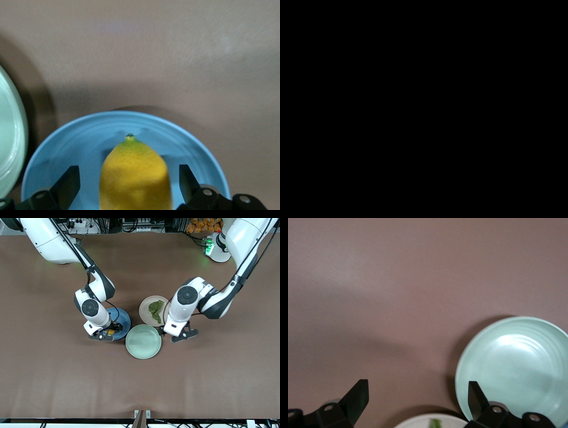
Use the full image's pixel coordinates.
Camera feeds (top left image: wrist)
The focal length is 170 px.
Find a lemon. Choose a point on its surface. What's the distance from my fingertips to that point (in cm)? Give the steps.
Where the fingertips would meet: pixel (129, 167), depth ≈ 16.4 cm
Lemon: pixel (133, 177), depth ≈ 12.2 cm
Ahead = object depth - fingertip depth = 12.2 - 16.4 = -4.2 cm
Right of the fingertips ≈ 0.5 cm
Down from the fingertips ≈ -0.8 cm
Total distance = √(ahead² + right² + down²) = √((-4.2)² + 0.5² + (-0.8)²) = 4.3 cm
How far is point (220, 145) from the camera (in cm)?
16.9
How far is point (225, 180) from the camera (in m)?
0.144
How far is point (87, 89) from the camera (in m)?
0.165
